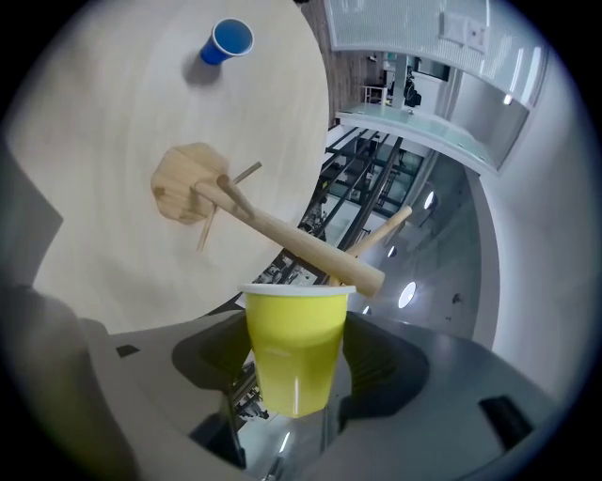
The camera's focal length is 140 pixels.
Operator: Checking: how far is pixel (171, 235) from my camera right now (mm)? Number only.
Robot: 243
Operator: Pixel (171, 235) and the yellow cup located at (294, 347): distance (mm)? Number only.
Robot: 326
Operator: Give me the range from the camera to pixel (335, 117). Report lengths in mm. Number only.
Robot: 1631
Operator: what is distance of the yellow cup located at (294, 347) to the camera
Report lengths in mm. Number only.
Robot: 67
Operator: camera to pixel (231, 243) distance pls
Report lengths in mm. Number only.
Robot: 399
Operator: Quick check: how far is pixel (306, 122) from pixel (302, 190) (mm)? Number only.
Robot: 252
